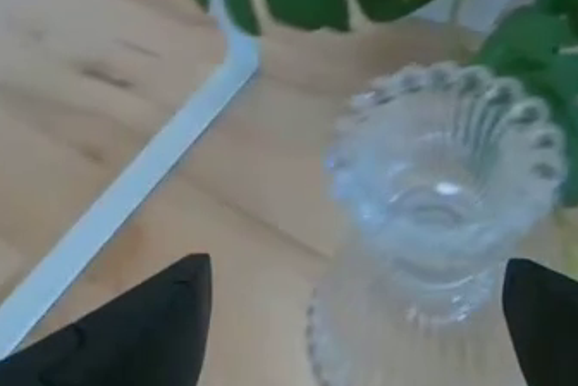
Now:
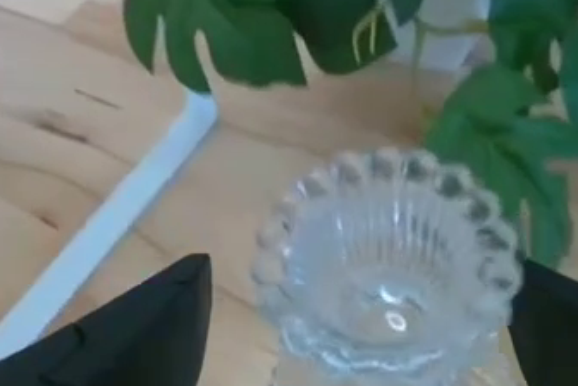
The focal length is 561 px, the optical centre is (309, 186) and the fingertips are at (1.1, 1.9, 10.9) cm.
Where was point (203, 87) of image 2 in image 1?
[254, 28]
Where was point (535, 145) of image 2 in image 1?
[569, 81]
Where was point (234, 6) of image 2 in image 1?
out of view
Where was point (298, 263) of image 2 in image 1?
[366, 160]
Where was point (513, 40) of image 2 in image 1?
out of view
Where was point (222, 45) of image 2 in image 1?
out of view
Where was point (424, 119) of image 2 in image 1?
[464, 58]
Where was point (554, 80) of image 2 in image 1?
out of view
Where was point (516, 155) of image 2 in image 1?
[551, 90]
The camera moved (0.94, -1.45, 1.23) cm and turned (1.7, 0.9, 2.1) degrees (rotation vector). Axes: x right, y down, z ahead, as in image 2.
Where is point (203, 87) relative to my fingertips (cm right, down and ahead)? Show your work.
In image 1: (254, 28)
Lens distortion: small
With the camera's turn undone = (254, 28) rotated by (-1.7, -0.9, -2.1) degrees = (240, 48)
Disparity in y = 48 - 87 = -39 px
Pixels from centre = 48 - 186 = -138 px
Depth = (focal length * move down - pixels from centre * move ahead) / disparity = (561 * (-1.45) - (-138) * 1.23) / (-39) = (-813.45 - (-169.74)) / (-39) = -643.71 / (-39) = 16.5 cm
Right of the camera = (x - centre x) * depth / focal length = (203 - 309) * 16.5 / 561 = -3.1 cm
Down from the camera = (y - centre y) * depth / focal length = (87 - 186) * 16.5 / 561 = -2.9 cm
Offset = (right, down, depth) - fingertips = (-3.1, -2.9, 16.5) - (1.1, 1.9, 10.9) = (-4.2, -4.8, 5.6) cm
Between the fingers? no
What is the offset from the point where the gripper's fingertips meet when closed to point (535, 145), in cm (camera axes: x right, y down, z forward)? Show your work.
In image 1: (569, 81)
Lens distortion: small
With the camera's turn undone = (569, 81) rotated by (-1.7, -0.9, -2.1) degrees = (553, 90)
Disparity in y = 90 - 145 = -55 px
Pixels from centre = 90 - 186 = -96 px
Depth = (focal length * move down - pixels from centre * move ahead) / disparity = (561 * (-1.45) - (-96) * 1.23) / (-55) = (-813.45 - (-118.08)) / (-55) = -695.37 / (-55) = 12.6 cm
Right of the camera = (x - centre x) * depth / focal length = (535 - 309) * 12.6 / 561 = 5.1 cm
Down from the camera = (y - centre y) * depth / focal length = (145 - 186) * 12.6 / 561 = -0.9 cm
Offset = (right, down, depth) - fingertips = (5.1, -0.9, 12.6) - (1.1, 1.9, 10.9) = (4.0, -2.8, 1.7) cm
Between the fingers? no
